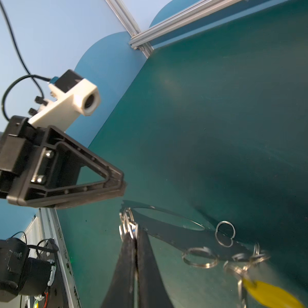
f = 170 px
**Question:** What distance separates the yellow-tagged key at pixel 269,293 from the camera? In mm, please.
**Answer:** 199

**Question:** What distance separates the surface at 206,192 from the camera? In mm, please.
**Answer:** 289

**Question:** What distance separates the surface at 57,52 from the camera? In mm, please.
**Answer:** 551

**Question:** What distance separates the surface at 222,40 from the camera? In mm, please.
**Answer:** 461

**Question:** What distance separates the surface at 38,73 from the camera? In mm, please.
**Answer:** 531

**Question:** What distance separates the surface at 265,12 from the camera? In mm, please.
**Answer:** 416

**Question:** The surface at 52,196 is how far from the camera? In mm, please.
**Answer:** 129

